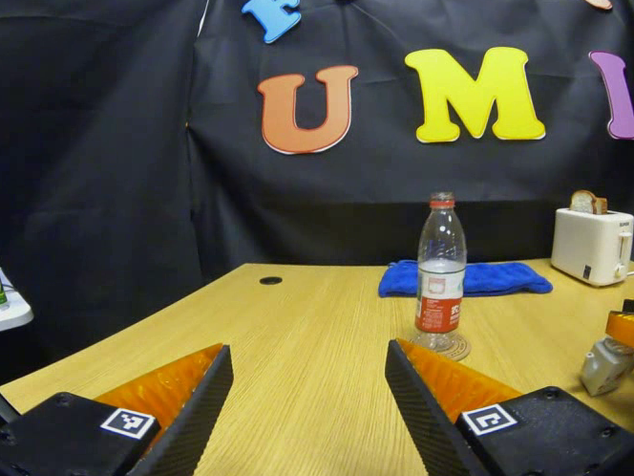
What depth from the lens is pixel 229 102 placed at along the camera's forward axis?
0.83m

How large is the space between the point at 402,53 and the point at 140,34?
31.74 inches

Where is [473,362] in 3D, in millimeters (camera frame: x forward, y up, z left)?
(307, -173, -188)

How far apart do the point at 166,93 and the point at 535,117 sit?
3.478 feet

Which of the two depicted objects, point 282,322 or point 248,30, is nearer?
point 282,322

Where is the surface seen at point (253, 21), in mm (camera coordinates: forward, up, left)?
(794, 852, 220)

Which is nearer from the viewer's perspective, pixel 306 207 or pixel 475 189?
pixel 475 189

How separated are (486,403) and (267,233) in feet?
2.66

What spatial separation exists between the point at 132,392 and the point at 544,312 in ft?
1.76

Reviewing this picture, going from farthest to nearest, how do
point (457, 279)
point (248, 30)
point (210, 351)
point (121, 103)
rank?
point (248, 30), point (121, 103), point (457, 279), point (210, 351)

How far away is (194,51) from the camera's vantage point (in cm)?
82.6

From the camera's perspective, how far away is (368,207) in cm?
75.2

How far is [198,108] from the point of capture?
2.761ft

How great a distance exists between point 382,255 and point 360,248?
0.200 feet

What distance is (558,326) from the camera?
0.33m

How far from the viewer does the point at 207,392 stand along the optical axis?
0.10m

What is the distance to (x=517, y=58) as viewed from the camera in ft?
1.80

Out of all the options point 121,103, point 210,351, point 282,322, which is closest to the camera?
point 210,351

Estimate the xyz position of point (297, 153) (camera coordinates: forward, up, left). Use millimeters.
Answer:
(794, 259, 53)

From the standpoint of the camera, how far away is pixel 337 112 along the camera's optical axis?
0.75 metres

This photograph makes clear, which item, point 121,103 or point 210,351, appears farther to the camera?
point 121,103

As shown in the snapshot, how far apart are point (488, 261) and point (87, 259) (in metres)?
1.01

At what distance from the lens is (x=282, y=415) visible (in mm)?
250
